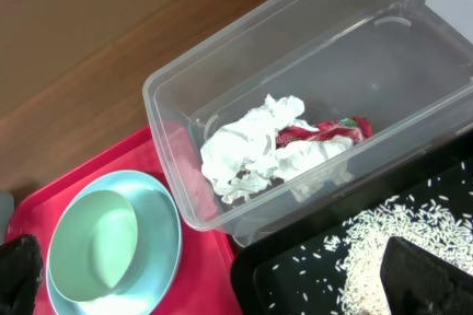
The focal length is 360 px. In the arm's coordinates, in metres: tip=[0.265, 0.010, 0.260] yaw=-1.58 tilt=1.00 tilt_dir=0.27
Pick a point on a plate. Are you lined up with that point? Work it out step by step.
Plate: pixel (128, 305)
Spot straight below the gripper: (331, 302)
Gap right in the image ≈ -0.208 m
Gap up in the image ≈ -0.001 m
Image right, in the arm's axes = (cos(yaw), sin(yaw)) = (cos(-1.58), sin(-1.58)) = (-0.009, -1.000)
Image up, in the arm's axes = (-sin(yaw), cos(yaw)) = (1.000, -0.009)
Move = gap right × image right + gap up × image up = -0.208 × (-0.009, -1.000) + (-0.001) × (1.000, -0.009) = (0.001, 0.208) m
Target = tip + move = (0.265, 0.010) + (0.001, 0.208) = (0.266, 0.218) m
Length of the move = √(0.001² + 0.208²) = 0.208 m
Lined up (within 0.02 m)? 0.208 ≥ 0.02, so no
